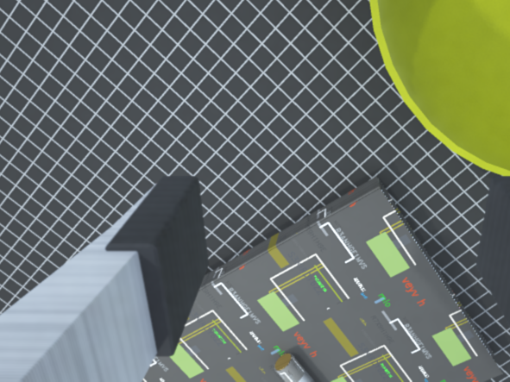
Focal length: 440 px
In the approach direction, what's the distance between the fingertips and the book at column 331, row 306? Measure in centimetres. 13.1 cm.
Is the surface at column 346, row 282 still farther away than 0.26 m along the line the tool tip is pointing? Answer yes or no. No.
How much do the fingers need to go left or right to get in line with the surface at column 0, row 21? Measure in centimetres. 18.3 cm to the left.
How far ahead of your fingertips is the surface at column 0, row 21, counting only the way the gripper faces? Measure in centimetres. 16.4 cm.
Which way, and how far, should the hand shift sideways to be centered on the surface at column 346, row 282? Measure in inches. 0.5 in to the right.
